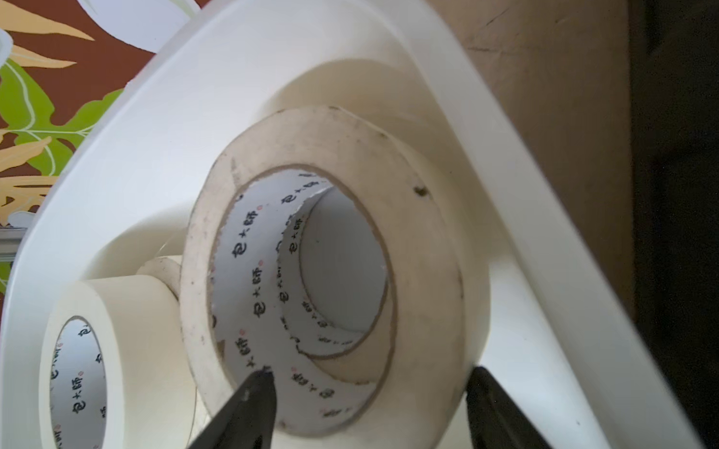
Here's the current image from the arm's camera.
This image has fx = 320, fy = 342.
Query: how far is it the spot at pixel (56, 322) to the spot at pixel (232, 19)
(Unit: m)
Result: 0.218 m
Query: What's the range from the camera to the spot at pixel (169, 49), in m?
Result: 0.126 m
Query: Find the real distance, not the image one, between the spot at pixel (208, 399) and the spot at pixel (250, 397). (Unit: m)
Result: 0.050 m
